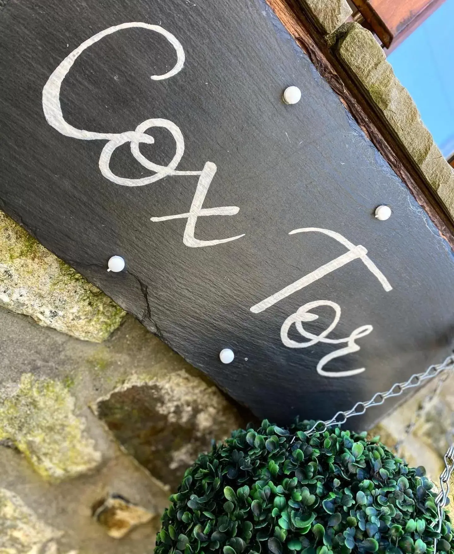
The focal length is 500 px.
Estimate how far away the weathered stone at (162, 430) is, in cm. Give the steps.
Edge pixels: (97, 402), (177, 486)
Actual size: about 11.6 cm
Size in the image = sqrt((177 - 97)^2 + (486 - 402)^2) = 116 px
Depth = focal length * actual size / size in the image = 500 * 11.6 / 116 = 50.0 cm
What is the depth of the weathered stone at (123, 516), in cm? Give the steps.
Edge pixels: (108, 535), (150, 511)
Actual size: about 4.9 cm
Size in the image = sqrt((150 - 108)^2 + (535 - 511)^2) = 48 px
Depth = focal length * actual size / size in the image = 500 * 4.9 / 48 = 51.0 cm
